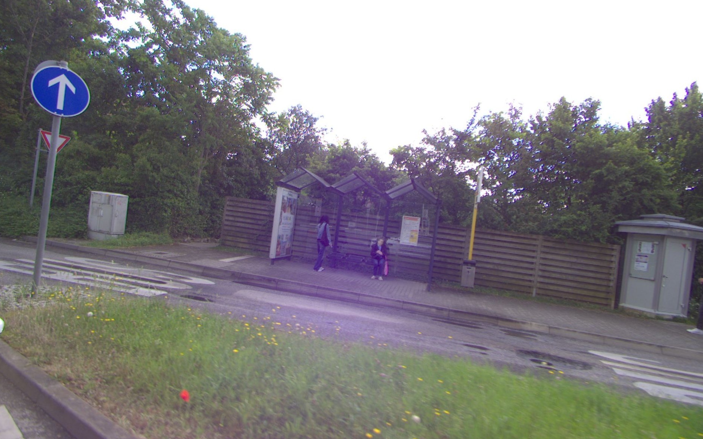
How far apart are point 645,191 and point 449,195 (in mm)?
5471

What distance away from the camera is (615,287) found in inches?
416

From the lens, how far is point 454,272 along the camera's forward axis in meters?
11.5

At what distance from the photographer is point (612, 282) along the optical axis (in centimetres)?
1061

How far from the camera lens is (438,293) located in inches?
378

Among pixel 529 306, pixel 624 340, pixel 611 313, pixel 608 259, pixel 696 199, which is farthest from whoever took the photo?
pixel 696 199

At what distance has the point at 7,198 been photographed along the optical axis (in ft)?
40.5

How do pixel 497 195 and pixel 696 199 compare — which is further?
pixel 696 199

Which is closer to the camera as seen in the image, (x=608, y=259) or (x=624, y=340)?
(x=624, y=340)

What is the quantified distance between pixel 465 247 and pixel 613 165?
4.80 m

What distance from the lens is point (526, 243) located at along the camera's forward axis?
1116cm

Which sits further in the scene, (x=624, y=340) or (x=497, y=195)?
(x=497, y=195)

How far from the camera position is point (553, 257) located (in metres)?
10.9

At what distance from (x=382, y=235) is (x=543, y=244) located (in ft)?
15.8

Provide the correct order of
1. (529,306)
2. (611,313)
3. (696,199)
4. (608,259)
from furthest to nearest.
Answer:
1. (696,199)
2. (608,259)
3. (611,313)
4. (529,306)

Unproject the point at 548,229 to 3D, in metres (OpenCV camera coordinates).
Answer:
(5.89, 0.27, 11.07)

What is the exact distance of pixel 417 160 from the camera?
12936 millimetres

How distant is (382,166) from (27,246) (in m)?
10.9

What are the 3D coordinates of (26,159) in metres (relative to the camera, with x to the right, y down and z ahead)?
(-13.13, -2.36, 14.97)

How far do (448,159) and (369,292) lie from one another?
16.4 feet

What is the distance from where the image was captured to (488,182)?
11.7 metres

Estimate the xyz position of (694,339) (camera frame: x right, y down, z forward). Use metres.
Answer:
(7.35, 2.48, 7.89)

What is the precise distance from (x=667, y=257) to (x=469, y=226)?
5125 millimetres
